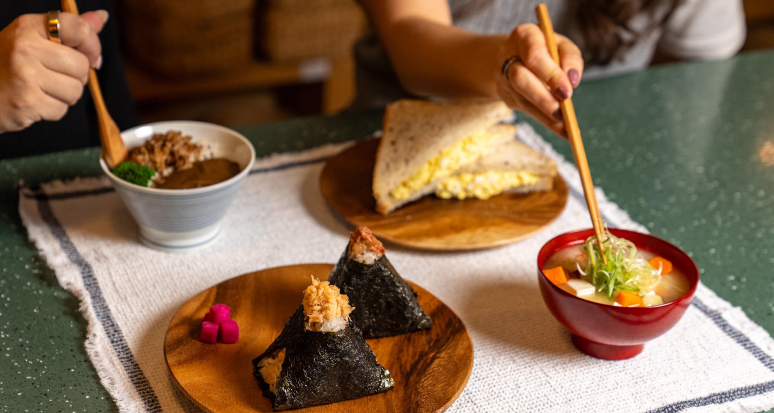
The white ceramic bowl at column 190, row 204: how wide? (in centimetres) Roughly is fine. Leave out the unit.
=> 12
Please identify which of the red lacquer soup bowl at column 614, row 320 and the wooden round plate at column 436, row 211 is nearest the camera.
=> red lacquer soup bowl
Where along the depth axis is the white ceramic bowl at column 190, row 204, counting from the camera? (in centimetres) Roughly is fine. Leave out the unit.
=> 77
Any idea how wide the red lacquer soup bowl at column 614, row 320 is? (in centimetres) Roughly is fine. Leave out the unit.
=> 10
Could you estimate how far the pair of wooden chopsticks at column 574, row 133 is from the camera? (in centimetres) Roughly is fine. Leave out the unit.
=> 75
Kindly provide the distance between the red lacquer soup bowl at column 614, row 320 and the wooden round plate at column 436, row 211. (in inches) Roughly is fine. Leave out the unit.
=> 10
